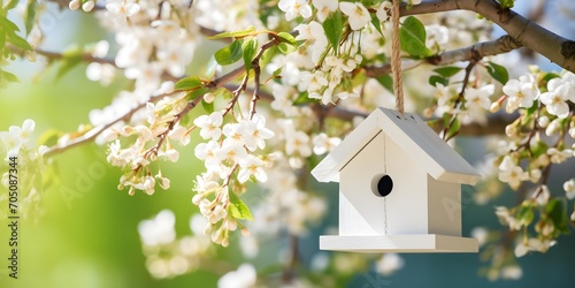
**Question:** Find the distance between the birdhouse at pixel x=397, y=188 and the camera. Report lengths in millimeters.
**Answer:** 1475 mm

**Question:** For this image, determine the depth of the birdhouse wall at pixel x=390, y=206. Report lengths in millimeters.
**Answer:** 1478 mm

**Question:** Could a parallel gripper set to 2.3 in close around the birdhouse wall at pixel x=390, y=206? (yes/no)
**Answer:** no

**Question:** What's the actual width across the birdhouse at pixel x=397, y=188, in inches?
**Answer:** 6.5 in

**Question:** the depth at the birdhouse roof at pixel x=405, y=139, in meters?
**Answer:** 1.445 m

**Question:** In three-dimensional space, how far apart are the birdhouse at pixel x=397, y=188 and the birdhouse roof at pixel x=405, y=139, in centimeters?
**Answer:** 6.2 cm

